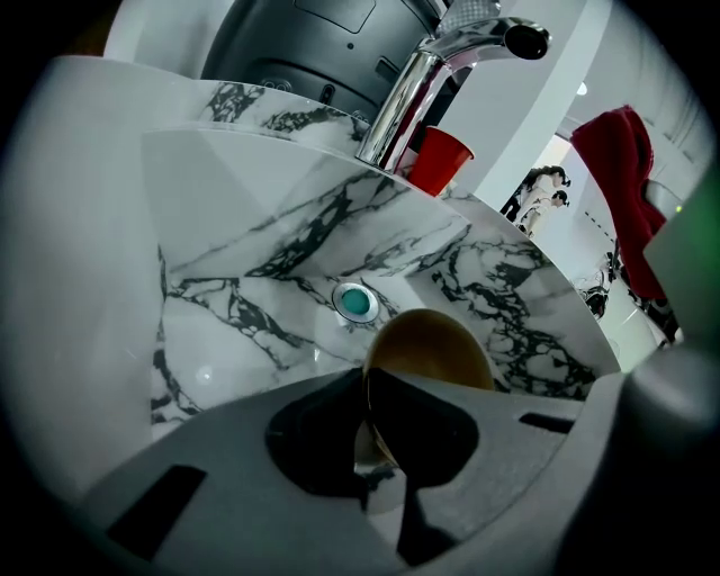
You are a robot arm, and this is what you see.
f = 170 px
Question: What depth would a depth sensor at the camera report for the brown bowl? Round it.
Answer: 14 cm.

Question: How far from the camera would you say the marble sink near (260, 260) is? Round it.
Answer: 15 cm.

